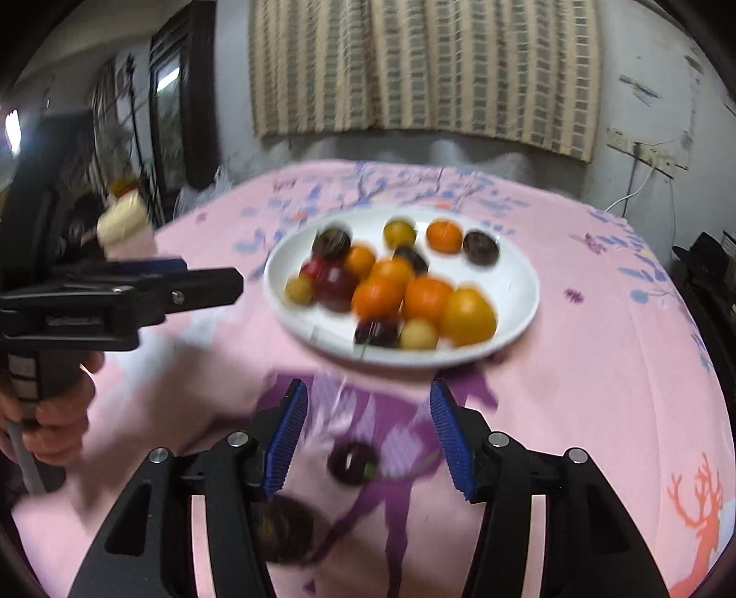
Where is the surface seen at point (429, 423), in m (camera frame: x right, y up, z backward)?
(0.036, -0.067, -0.162)

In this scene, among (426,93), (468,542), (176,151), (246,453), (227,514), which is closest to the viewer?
(227,514)

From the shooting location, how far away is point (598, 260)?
30.8 centimetres

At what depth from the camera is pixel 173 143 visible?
1.139 metres

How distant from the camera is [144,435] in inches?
5.87

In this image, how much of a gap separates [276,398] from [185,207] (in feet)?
4.172

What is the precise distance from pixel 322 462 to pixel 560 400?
165 millimetres

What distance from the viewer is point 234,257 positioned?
1.101 feet

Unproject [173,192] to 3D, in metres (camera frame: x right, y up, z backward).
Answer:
(-1.267, 0.780, -1.378)

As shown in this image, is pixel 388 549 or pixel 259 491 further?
pixel 388 549

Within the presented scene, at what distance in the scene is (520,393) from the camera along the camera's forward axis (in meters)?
0.171

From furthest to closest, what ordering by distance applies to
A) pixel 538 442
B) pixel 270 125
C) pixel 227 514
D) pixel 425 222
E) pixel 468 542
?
1. pixel 270 125
2. pixel 425 222
3. pixel 538 442
4. pixel 468 542
5. pixel 227 514

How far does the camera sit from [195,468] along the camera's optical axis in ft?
0.210

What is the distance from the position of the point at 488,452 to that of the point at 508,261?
0.819 ft

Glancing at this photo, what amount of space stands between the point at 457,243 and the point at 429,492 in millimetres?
254

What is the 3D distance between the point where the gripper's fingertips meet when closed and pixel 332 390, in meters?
0.062

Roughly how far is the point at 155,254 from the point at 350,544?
407 mm

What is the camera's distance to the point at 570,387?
169 mm

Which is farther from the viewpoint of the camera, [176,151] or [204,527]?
[176,151]

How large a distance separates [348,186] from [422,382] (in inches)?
17.44

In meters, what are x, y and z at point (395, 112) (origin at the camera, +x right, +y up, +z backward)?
(0.086, 0.671, -0.769)

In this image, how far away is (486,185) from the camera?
517 millimetres

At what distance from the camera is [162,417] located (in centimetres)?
16.4

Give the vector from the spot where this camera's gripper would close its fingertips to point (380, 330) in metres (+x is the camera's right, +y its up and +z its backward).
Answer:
(0.005, 0.026, -0.049)

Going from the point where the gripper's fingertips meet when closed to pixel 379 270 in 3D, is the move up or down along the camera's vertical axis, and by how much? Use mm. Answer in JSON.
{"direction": "up", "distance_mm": 72}

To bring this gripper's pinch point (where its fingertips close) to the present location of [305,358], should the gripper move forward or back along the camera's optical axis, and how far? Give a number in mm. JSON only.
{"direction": "forward", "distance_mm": 77}

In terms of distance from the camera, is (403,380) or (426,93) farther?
(426,93)
